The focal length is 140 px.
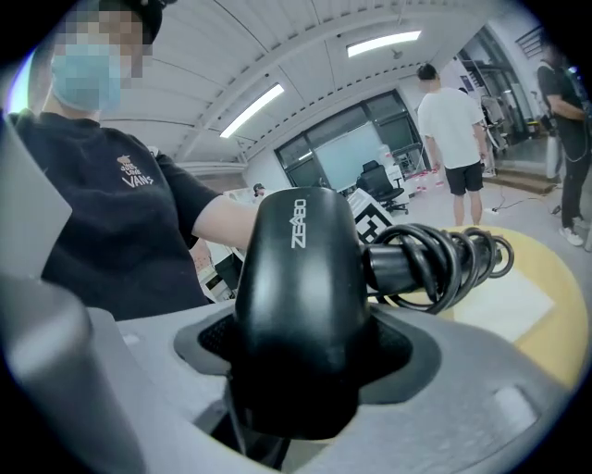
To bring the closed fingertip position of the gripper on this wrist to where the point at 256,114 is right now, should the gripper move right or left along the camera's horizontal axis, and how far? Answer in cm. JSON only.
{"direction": "left", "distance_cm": 85.8}

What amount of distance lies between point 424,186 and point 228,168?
474.8cm

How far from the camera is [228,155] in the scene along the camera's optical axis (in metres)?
3.424

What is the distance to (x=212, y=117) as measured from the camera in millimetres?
1587

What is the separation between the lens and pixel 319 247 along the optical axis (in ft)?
0.238

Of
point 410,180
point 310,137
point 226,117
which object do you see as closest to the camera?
point 226,117

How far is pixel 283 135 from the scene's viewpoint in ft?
10.887

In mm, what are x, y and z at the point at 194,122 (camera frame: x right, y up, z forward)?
(-1732, 1850, 1650)

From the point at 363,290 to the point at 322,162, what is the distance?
4.136 meters

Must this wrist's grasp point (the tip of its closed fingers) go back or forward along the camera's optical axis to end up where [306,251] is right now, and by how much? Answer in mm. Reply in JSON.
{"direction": "back", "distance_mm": 34}

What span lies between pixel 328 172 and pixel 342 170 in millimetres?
386

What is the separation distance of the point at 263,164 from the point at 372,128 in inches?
126.60

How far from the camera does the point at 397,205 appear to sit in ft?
8.672

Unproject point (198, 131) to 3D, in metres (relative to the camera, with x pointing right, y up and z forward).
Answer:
(-1.673, 1.697, 1.741)

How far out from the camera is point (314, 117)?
2.937 m

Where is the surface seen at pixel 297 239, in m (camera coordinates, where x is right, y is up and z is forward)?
(0.000, -0.003, 0.075)

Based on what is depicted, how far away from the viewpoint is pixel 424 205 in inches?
85.39

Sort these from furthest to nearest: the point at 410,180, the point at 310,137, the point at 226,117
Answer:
1. the point at 310,137
2. the point at 410,180
3. the point at 226,117

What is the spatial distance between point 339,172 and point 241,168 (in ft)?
9.186

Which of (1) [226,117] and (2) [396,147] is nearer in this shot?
(1) [226,117]

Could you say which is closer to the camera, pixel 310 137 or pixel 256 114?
pixel 256 114

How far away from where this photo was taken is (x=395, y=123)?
8.513ft

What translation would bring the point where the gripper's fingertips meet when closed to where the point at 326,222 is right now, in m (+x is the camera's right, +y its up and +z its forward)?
(0.023, 0.059, -0.029)

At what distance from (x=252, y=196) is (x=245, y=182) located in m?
0.810

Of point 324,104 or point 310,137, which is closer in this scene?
point 324,104

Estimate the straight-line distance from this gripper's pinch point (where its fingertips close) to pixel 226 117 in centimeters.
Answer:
317.7

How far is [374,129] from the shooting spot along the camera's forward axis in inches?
112.77
